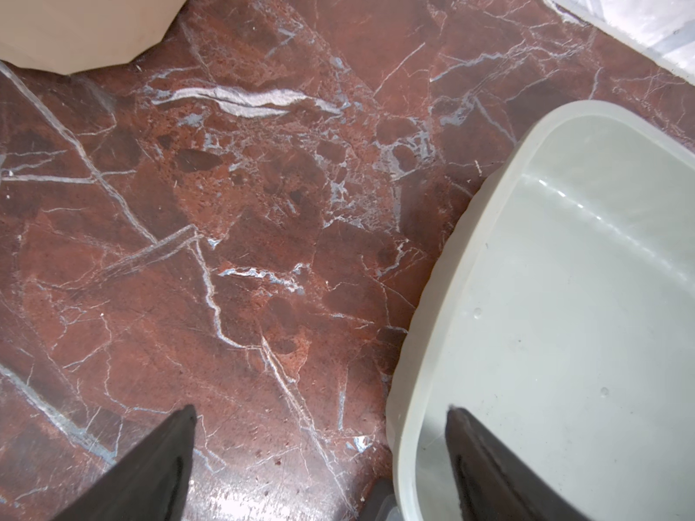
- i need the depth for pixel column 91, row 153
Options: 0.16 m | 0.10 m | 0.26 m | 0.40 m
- 0.16 m
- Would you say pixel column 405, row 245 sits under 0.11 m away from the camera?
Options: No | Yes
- No
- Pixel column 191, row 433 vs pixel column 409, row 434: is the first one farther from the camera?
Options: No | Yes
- No
